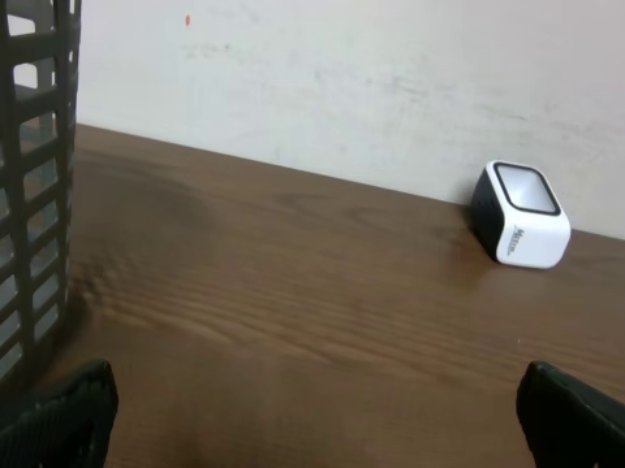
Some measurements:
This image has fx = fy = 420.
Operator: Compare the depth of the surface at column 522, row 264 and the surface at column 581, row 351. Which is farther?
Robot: Comparing the surface at column 581, row 351 and the surface at column 522, row 264, the more distant object is the surface at column 522, row 264.
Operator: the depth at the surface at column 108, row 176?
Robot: The distance from the camera to the surface at column 108, row 176 is 48.6 cm.
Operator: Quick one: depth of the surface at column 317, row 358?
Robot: The z-distance from the camera to the surface at column 317, row 358 is 31.9 cm.
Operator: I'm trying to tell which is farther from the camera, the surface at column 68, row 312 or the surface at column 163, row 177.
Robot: Looking at the surface at column 68, row 312 and the surface at column 163, row 177, the one further back is the surface at column 163, row 177.
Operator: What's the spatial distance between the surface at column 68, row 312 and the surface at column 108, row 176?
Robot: The Euclidean distance from the surface at column 68, row 312 to the surface at column 108, row 176 measures 22.3 cm.
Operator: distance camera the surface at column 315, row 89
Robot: The depth at the surface at column 315, row 89 is 56.1 cm.
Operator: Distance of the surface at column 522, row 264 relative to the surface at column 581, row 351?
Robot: The distance separating the surface at column 581, row 351 and the surface at column 522, row 264 is roughly 13.0 cm.
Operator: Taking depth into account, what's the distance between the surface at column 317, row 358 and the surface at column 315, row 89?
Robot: From the surface at column 317, row 358 to the surface at column 315, row 89 it is 37.4 cm.
